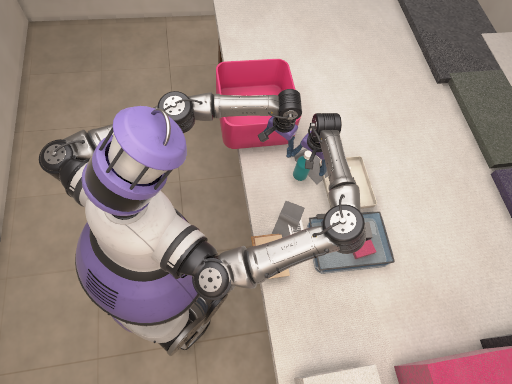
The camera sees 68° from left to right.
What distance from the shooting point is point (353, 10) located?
196.7 centimetres

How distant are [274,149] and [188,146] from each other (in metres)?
0.95

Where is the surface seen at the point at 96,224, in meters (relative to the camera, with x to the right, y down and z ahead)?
(-0.371, 0.076, 0.881)

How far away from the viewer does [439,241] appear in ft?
4.71

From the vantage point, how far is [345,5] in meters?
1.98

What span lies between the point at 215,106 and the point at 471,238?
1.10m

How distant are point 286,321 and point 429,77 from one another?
1.34 meters

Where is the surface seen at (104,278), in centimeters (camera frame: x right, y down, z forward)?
(-41.1, 23.5, 102.6)

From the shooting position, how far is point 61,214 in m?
2.09

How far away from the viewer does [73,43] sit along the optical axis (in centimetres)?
263.3

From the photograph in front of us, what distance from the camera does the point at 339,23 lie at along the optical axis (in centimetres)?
191.4

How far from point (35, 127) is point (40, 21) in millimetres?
923

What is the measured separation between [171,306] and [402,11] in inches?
73.84

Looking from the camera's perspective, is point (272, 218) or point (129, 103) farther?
point (129, 103)

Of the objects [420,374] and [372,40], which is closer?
[420,374]

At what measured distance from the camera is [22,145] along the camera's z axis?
2251 millimetres

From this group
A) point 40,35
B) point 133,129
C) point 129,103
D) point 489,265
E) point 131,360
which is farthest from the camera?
point 40,35

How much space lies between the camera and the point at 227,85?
1639mm

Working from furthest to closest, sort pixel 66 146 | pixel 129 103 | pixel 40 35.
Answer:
1. pixel 40 35
2. pixel 129 103
3. pixel 66 146

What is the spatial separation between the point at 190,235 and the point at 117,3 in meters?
2.42

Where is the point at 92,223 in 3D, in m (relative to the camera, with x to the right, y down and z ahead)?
(-0.385, 0.074, 0.892)

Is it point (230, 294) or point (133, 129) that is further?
point (230, 294)

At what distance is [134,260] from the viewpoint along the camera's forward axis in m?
0.93
